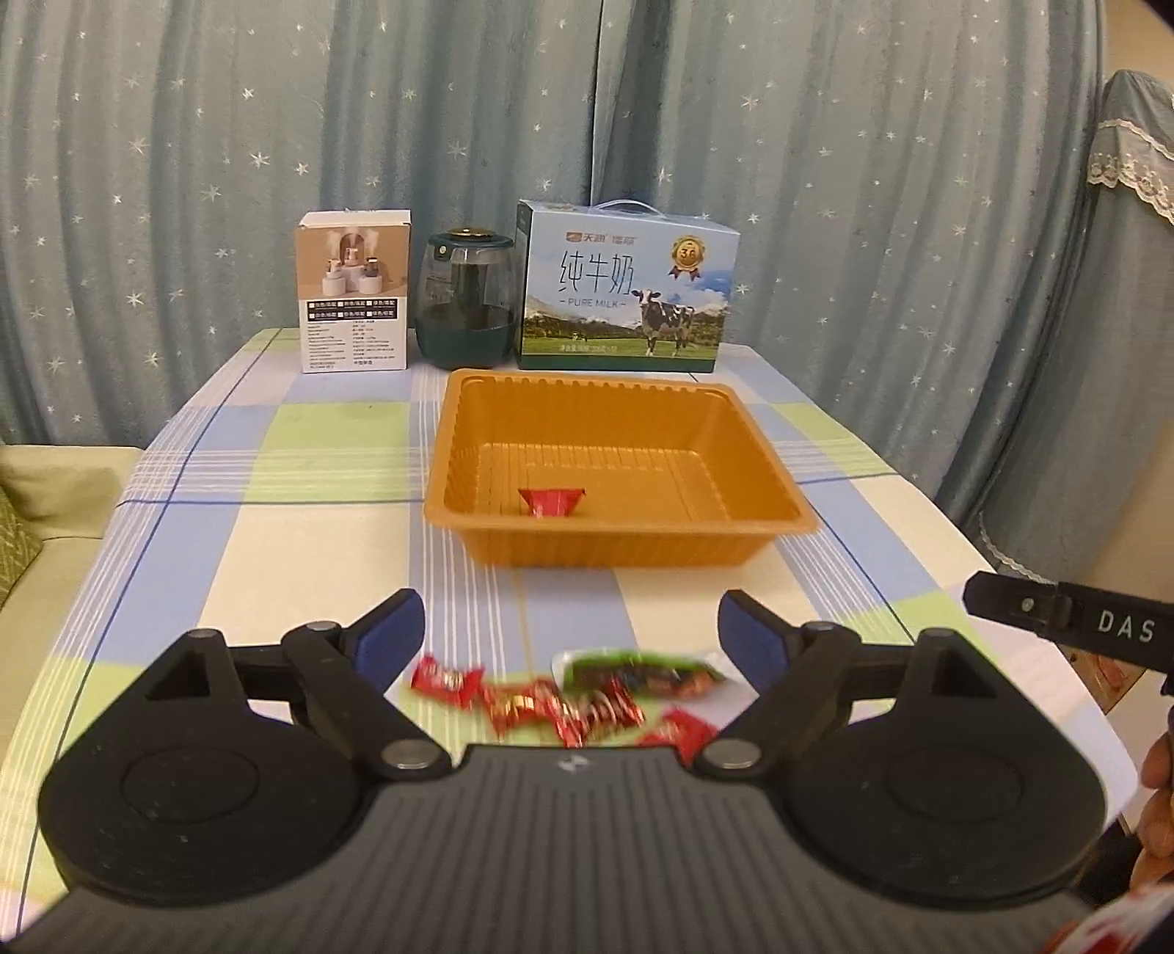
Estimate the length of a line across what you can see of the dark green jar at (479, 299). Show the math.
Actual size ≈ 11.5 cm
Opposite edges: (418, 299), (514, 300)
Size in pixels = √((514 - 418)² + (300 - 299)²) = 96 px
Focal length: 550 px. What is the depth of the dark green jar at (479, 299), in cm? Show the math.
Depth = focal length · actual size / size in pixels = 550 · 11.5 / 96 = 65.9 cm
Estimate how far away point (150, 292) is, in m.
0.679
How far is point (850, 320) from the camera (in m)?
1.028
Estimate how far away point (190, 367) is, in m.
0.791
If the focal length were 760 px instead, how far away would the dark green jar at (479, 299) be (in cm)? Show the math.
Depth = focal length · actual size / size in pixels = 760 · 11.5 / 96 = 91.0 cm
